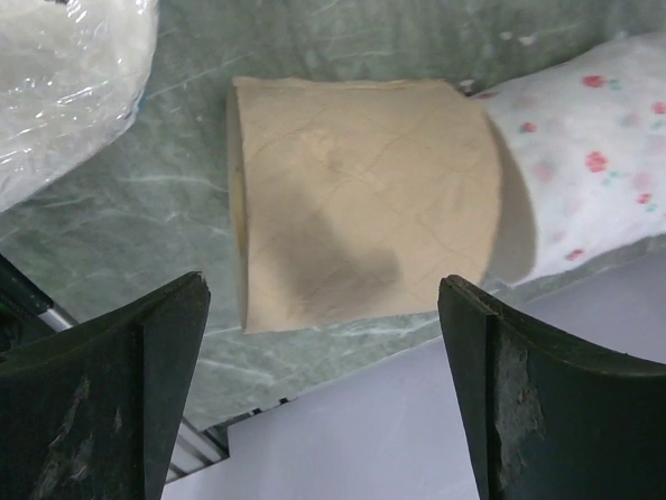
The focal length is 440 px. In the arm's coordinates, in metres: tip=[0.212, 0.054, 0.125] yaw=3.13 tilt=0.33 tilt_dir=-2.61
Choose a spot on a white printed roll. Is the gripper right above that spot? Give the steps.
White printed roll: pixel (601, 164)
Spot straight below the gripper: (319, 245)
Error right in the picture ≈ 0.133 m
Error up in the picture ≈ 0.005 m
Picture right, in the arm's axes = (cos(yaw), sin(yaw)) = (cos(3.13), sin(3.13)) = (-1.000, 0.012)
Picture up, in the arm's axes = (-sin(yaw), cos(yaw)) = (-0.012, -1.000)
Move = error right · picture right + error up · picture up = 0.133 · (-1.000, 0.012) + 0.005 · (-0.012, -1.000) = (-0.133, -0.003) m
Target = tip + move = (0.212, 0.054) + (-0.133, -0.003) = (0.079, 0.051) m
Distance to move = √((-0.133)² + (-0.003)²) = 0.133 m
Lined up (within 0.02 m)? 0.133 ≥ 0.02, so no
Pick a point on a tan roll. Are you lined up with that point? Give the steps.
Tan roll: pixel (360, 202)
Spot straight below the gripper: (319, 245)
Error right in the picture ≈ 0.018 m
Error up in the picture ≈ 0.010 m
Picture right, in the arm's axes = (cos(yaw), sin(yaw)) = (cos(3.13), sin(3.13)) = (-1.000, 0.012)
Picture up, in the arm's axes = (-sin(yaw), cos(yaw)) = (-0.012, -1.000)
Move = error right · picture right + error up · picture up = 0.018 · (-1.000, 0.012) + 0.010 · (-0.012, -1.000) = (-0.018, -0.010) m
Target = tip + move = (0.212, 0.054) + (-0.018, -0.010) = (0.194, 0.044) m
Distance to move = √((-0.018)² + (-0.010)²) = 0.021 m
Lined up (within 0.02 m)? 0.021 ≥ 0.02, so no
